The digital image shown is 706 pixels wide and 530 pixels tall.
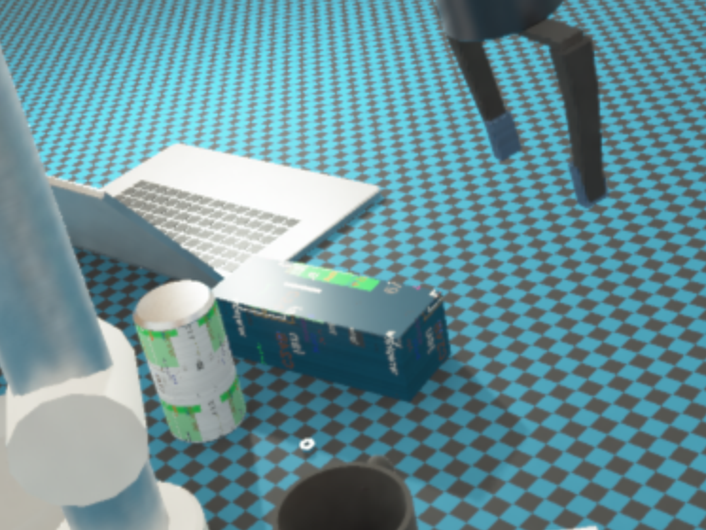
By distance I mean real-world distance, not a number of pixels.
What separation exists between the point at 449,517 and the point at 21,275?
349 millimetres

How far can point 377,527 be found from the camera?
58.7 cm

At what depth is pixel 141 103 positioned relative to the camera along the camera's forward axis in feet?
5.215

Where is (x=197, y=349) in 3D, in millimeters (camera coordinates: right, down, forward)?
(-120, 65, 854)

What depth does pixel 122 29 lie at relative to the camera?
6.255 ft

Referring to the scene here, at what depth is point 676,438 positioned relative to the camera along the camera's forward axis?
81.7cm

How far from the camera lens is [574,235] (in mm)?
1080

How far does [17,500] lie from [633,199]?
65.2 cm

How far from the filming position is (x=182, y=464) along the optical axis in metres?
0.884

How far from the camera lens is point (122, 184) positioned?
1334 mm

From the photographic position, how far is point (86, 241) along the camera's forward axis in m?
1.177

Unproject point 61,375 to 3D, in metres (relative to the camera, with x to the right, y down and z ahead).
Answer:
(-0.177, 0.067, 0.666)
